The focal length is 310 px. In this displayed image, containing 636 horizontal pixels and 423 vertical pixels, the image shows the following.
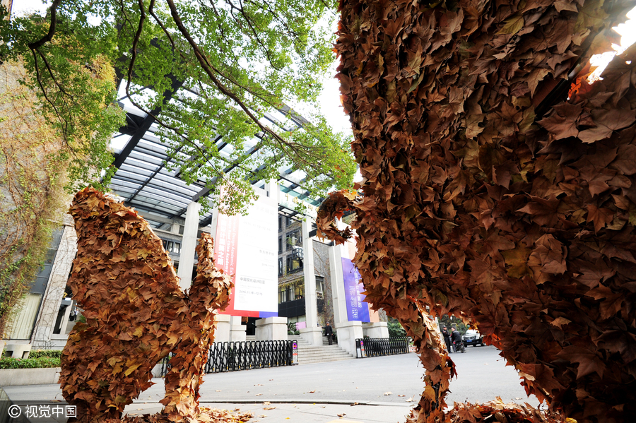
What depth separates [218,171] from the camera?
714cm

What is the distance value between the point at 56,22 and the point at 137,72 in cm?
128

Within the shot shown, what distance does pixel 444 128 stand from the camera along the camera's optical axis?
1.26 m

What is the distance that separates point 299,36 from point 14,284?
12.3 meters

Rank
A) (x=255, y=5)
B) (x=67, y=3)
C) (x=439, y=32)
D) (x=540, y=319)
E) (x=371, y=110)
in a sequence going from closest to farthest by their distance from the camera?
(x=540, y=319)
(x=439, y=32)
(x=371, y=110)
(x=67, y=3)
(x=255, y=5)

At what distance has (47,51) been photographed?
5.15 metres

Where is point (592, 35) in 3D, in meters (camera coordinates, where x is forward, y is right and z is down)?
(0.87, 0.78, -0.50)

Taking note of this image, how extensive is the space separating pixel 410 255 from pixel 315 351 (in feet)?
57.9

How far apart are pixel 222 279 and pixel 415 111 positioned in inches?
101

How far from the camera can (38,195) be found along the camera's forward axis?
10734mm

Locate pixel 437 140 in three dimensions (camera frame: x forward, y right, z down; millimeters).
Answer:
(1284, 498, -298)

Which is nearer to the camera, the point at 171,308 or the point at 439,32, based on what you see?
the point at 439,32

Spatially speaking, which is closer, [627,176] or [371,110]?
[627,176]

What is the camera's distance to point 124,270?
118 inches

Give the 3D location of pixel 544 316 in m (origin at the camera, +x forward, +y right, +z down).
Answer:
(0.98, 0.72, 0.33)

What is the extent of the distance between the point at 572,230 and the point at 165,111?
24.5 ft

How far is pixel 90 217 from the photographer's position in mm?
3143

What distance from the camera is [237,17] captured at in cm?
665

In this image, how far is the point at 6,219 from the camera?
1016 centimetres

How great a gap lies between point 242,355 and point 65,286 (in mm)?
9203

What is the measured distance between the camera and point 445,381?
5.50ft

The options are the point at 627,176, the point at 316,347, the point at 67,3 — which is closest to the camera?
the point at 627,176

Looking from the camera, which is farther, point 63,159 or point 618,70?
point 63,159
